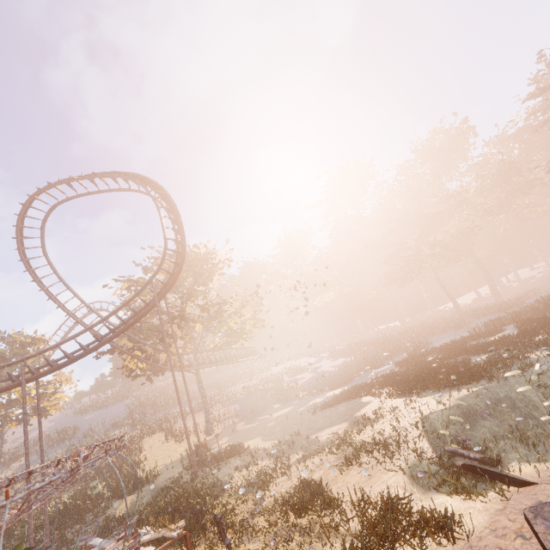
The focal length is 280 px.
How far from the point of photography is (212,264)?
31734mm

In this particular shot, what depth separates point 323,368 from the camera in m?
40.8

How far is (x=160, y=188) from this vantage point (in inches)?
842

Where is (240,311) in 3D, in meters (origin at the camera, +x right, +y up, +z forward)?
(-3.77, -3.96, 29.78)

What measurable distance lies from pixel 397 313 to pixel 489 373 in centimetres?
5450

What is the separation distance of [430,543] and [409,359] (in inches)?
882

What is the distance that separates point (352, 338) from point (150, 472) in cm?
5039

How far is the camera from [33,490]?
5926mm

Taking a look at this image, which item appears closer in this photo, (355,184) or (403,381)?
(403,381)

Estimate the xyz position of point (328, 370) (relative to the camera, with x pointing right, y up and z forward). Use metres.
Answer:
(7.62, -13.60, 39.03)

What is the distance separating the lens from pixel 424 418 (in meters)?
10.3

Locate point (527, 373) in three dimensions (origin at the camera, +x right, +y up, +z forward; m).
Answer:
(9.54, -3.72, 10.41)

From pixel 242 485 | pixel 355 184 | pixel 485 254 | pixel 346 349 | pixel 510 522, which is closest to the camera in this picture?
pixel 510 522

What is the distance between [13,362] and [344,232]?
52.3 m

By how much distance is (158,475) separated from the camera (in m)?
19.9

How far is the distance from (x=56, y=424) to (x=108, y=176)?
52.4 meters

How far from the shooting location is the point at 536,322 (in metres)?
19.3

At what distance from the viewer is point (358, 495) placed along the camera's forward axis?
26.9 ft

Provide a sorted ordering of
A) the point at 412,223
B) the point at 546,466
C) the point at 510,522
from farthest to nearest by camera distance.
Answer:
the point at 412,223, the point at 546,466, the point at 510,522

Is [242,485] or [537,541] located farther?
[242,485]

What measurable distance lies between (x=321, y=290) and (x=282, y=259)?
1080 cm

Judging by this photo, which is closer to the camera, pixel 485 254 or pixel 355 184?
pixel 355 184

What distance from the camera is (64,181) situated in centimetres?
2088
